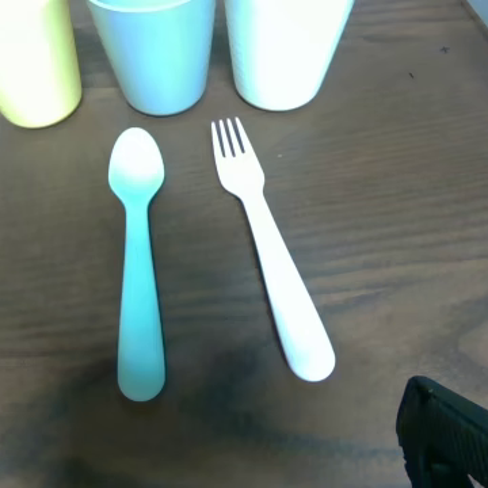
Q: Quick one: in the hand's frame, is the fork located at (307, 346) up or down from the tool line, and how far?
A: Down 6.0 centimeters.
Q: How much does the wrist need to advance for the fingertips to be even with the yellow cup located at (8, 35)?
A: About 18.1 centimeters.
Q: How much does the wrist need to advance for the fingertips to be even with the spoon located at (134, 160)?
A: About 18.9 centimeters.
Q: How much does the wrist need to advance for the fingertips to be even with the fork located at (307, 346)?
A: About 9.2 centimeters.
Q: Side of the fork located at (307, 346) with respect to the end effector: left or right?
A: Right.
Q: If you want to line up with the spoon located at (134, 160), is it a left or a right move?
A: Left.
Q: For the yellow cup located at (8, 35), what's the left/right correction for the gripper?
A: Left 9.0 centimeters.
